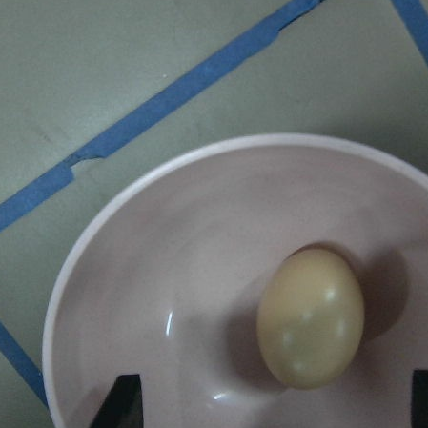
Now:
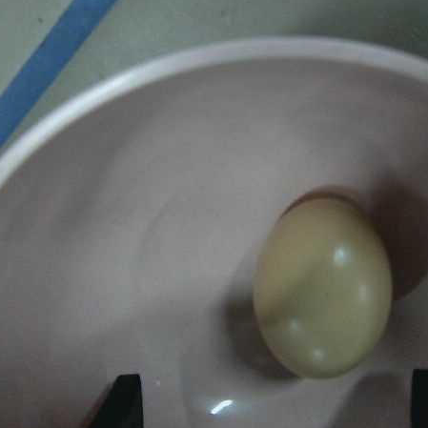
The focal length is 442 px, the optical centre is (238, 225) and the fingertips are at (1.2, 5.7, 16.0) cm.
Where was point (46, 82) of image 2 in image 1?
[155, 120]
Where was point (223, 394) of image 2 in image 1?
[217, 388]
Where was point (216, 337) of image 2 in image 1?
[221, 343]
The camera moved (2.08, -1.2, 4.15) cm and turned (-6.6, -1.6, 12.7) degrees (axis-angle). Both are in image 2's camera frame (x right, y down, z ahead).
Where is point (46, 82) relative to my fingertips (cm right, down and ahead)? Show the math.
Match in image 1: (155, 120)
Lens distortion: small
Without the rotation = (155, 120) rotated by (6.6, 1.6, -12.7) degrees = (138, 86)
Disparity in x = 138 - 46 = 92 px
Pixels from centre = 138 - 238 = -100 px
Depth = (focal length · move right - pixels from centre · move ahead) / disparity = (442 · 2.08 - (-100) · 4.15) / 92 = (919.36 - (-415)) / 92 = 1334.36 / 92 = 14.5 cm
Right of the camera = (x - centre x) · depth / focal length = (46 - 238) · 14.5 / 442 = -6.3 cm
Down from the camera = (y - centre y) · depth / focal length = (82 - 225) · 14.5 / 442 = -4.7 cm
From the fingertips = (right, down, depth) - fingertips = (-6.3, -4.7, 14.5) - (1.2, 5.7, 16.0) = (-7.5, -10.4, -1.5) cm
If I closed now, would that point be between the fingertips? no
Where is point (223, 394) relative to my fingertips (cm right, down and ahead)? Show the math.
Match in image 1: (217, 388)
Lens distortion: small
Without the rotation = (217, 388) rotated by (6.6, 1.6, -12.7) degrees = (259, 332)
Disparity in y = 332 - 394 = -62 px
Pixels from centre = 332 - 225 = 107 px
Depth = (focal length · move down - pixels from centre · move ahead) / disparity = (442 · (-1.2) - 107 · 4.15) / (-62) = (-530.4 - 444.05) / (-62) = -974.45 / (-62) = 15.7 cm
Right of the camera = (x - centre x) · depth / focal length = (223 - 238) · 15.7 / 442 = -0.5 cm
Down from the camera = (y - centre y) · depth / focal length = (394 - 225) · 15.7 / 442 = 6.0 cm
From the fingertips = (right, down, depth) - fingertips = (-0.5, 6.0, 15.7) - (1.2, 5.7, 16.0) = (-1.7, 0.3, -0.3) cm
If I closed now, would that point be between the fingertips? yes
